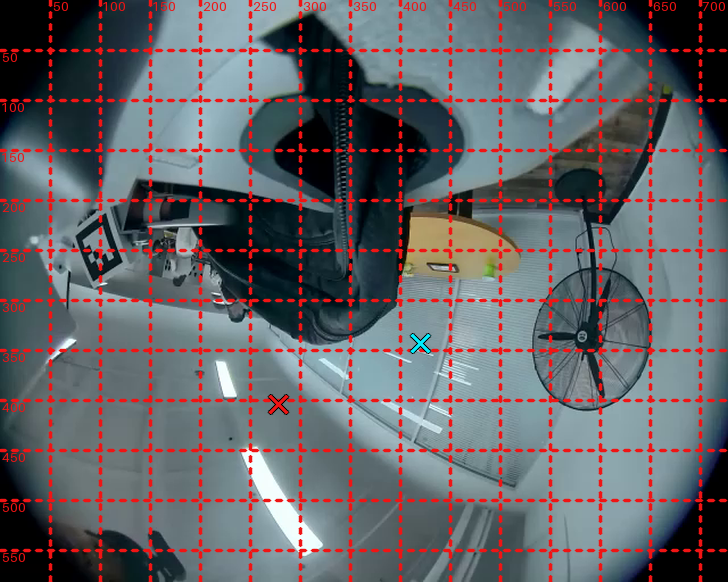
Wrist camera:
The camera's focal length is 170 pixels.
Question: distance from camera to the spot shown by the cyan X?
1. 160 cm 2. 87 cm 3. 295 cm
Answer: 1

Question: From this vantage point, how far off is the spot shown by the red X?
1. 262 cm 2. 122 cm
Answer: 1

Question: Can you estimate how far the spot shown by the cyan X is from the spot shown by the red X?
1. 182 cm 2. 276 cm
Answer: 2

